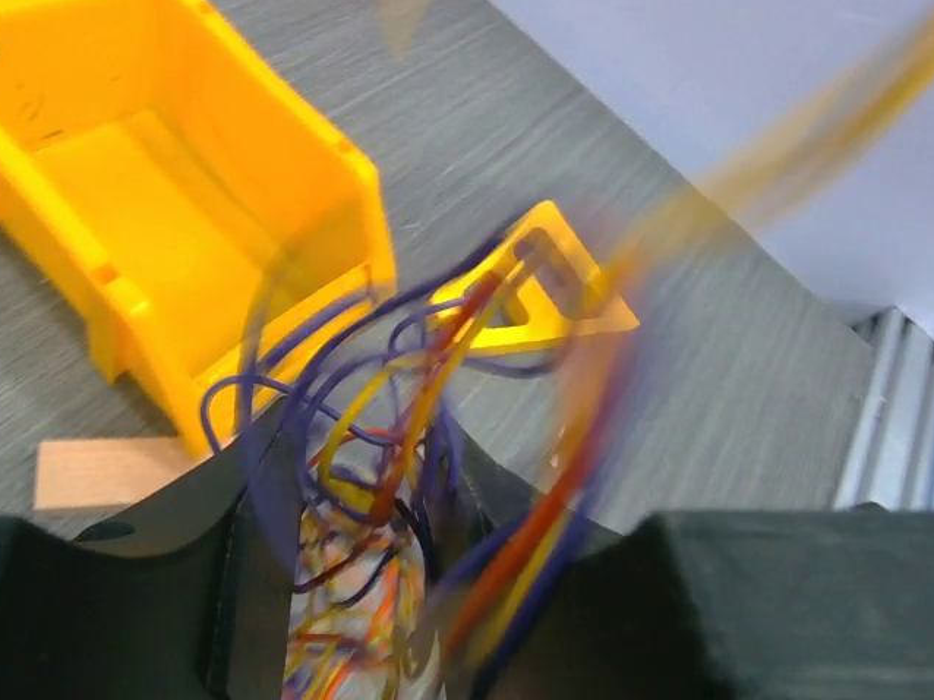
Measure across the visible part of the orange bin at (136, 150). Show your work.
Real size: about 12.7 cm
Opposite edges: (25, 250), (252, 51)
Apparent size = sqrt((252 - 25)^2 + (250 - 51)^2) = 302 px
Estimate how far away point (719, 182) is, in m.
0.50
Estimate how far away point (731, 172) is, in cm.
50.8
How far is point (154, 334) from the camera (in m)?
0.20
